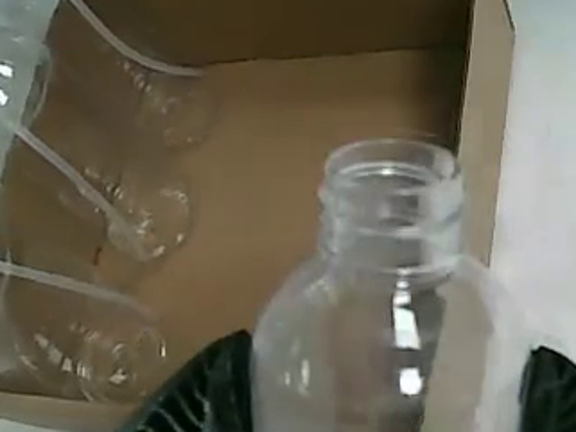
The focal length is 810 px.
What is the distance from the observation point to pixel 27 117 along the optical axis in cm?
27.1

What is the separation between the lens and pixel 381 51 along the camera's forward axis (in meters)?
0.312

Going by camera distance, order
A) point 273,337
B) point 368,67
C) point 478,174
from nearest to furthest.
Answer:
point 273,337, point 478,174, point 368,67

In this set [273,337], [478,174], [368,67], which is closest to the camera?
[273,337]

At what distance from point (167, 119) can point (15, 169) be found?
0.075 meters

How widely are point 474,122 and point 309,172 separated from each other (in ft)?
0.262

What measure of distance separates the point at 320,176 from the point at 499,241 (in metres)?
0.075

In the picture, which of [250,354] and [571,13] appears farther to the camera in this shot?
[571,13]

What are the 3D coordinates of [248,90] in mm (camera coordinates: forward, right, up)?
(332, -15, 50)

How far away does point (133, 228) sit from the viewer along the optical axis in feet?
1.043

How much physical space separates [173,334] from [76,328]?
34 millimetres

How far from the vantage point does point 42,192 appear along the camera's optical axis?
0.935 ft

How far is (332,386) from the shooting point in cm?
12.8

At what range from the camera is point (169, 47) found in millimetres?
335

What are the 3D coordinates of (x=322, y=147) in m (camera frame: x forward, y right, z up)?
(0.306, 0.013, 0.025)

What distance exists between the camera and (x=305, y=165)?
0.306m

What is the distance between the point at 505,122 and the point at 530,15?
4.8 centimetres

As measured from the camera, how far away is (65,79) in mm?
296

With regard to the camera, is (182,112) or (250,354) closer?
(250,354)

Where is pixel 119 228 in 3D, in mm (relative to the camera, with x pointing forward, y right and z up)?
(319, -64, -5)

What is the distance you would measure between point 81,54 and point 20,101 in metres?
0.041

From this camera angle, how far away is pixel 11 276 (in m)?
0.264

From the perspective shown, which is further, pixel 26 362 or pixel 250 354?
pixel 26 362
